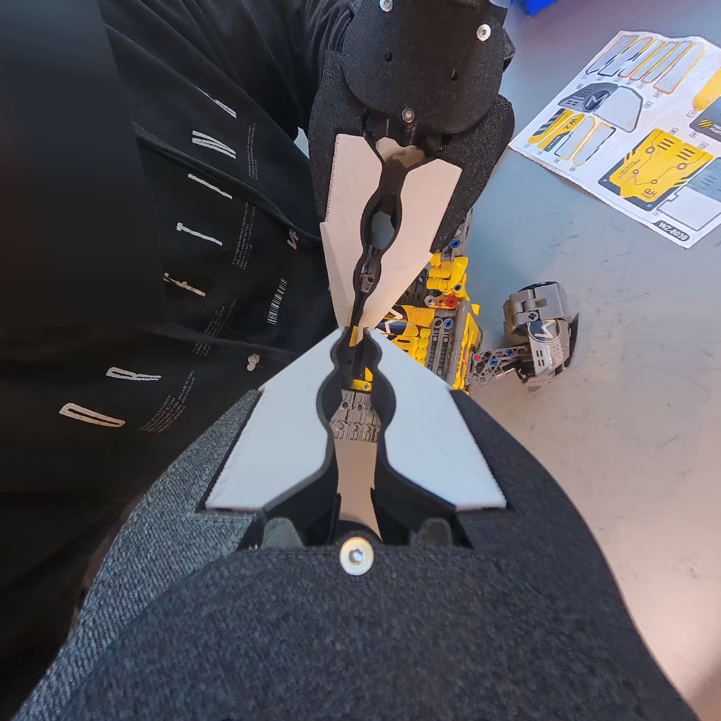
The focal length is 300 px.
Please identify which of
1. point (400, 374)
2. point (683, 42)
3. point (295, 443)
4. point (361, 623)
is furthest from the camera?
point (683, 42)

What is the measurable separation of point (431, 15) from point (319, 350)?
0.499 ft

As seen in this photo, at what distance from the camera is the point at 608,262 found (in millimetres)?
261

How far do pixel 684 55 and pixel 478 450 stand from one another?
41.4 centimetres

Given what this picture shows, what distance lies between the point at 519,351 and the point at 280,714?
248 mm

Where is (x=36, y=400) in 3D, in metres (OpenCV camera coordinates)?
(-0.193, 0.024, 0.181)

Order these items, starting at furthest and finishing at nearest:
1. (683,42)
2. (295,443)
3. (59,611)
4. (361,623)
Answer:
1. (683,42)
2. (59,611)
3. (295,443)
4. (361,623)

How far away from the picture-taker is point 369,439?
241 millimetres

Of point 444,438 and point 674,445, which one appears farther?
point 674,445

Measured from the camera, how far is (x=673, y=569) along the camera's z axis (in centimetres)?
21.4

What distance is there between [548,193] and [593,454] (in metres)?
0.243

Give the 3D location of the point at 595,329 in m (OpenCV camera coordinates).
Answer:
(0.200, -0.026, 0.259)

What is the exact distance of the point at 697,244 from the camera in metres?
0.235

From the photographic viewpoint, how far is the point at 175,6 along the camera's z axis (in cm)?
24.8

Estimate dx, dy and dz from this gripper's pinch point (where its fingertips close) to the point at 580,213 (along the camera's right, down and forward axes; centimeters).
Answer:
(20.2, -12.1, 12.5)

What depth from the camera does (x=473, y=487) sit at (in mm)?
67

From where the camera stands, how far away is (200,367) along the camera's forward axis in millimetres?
241

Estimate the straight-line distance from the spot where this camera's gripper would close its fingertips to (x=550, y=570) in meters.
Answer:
0.117

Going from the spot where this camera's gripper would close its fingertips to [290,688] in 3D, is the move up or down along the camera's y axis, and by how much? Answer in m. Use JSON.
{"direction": "down", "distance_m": 0.056}

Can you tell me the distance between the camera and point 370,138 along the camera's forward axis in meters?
0.149

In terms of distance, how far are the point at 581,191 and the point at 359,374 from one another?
27.5 centimetres

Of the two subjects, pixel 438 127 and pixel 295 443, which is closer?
pixel 295 443

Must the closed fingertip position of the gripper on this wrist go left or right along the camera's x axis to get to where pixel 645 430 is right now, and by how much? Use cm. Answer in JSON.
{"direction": "right", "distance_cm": 22.0}

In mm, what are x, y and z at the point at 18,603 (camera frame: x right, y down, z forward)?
(-209, 148, 185)

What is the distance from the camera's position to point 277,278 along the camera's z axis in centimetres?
29.5

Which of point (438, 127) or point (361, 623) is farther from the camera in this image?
point (438, 127)

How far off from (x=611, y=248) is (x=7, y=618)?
0.501m
